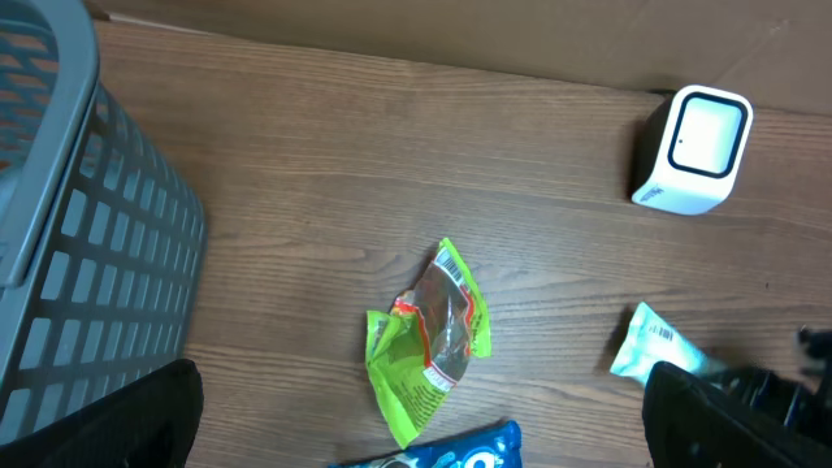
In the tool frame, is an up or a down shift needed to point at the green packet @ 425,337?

down

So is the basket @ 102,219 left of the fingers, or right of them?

left

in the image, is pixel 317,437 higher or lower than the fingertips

lower

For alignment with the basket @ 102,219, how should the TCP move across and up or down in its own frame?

20.3 centimeters to the left and 3.6 centimeters down

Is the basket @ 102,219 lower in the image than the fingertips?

no

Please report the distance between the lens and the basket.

approximately 26.8 centimeters

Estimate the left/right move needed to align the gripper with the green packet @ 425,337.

0.7 centimeters to the right

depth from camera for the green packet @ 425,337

approximately 40.8 centimeters

